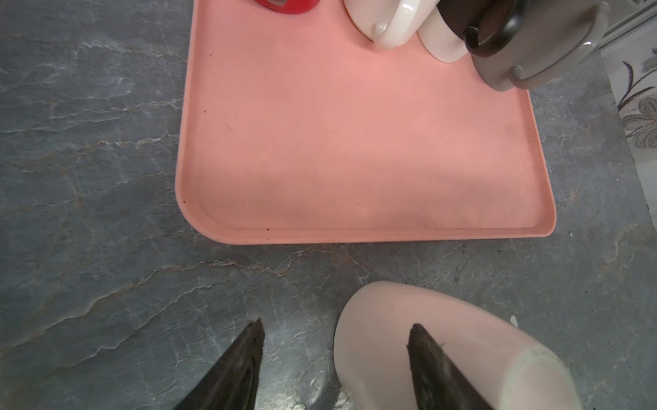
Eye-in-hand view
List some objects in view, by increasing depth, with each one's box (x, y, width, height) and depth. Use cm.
pink tray: [176, 0, 380, 244]; 17.8 cm
dark brown mug: [437, 0, 93, 58]; 20.1 cm
gray mug: [472, 0, 137, 91]; 22.1 cm
white mug: [417, 8, 50, 55]; 24.2 cm

